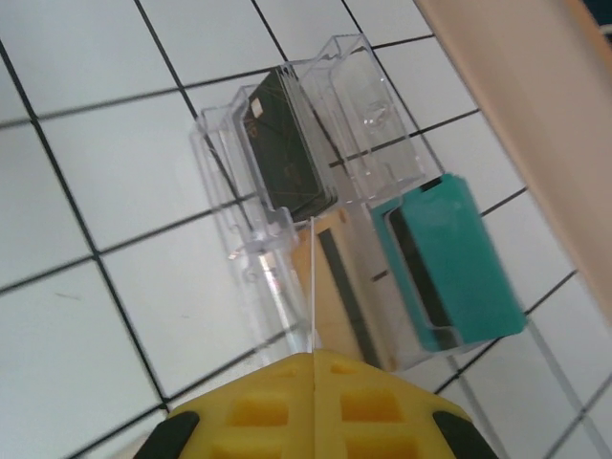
1. Is distance camera to the spot at pixel x=417, y=219 smaller than 400 millimetres? Return JSON.
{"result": true}
2. Given the spot at pixel x=83, y=110 and the spot at pixel x=425, y=126, return the one closer to the camera. Return JSON.
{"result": "spot at pixel x=83, y=110"}
3. Say how far the spot at pixel x=386, y=142 is from the spot at pixel x=417, y=219. I need it in mm. A rough figure will do. Return JSON.
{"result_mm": 52}
4. Depth reading at the spot at pixel x=188, y=362 in mm? A rough figure will do. Return JSON.
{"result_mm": 234}
5. Estimate depth: the spot at pixel x=56, y=76. I need it in mm. A rough figure will do. Return JSON.
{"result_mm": 256}
6. How far away from the viewer does the spot at pixel x=56, y=213 sit in mm? A rough figure will do. Return JSON.
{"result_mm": 231}
7. What's the depth to the spot at pixel x=386, y=142 in mm? A rough figure will do. Return JSON.
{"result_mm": 229}
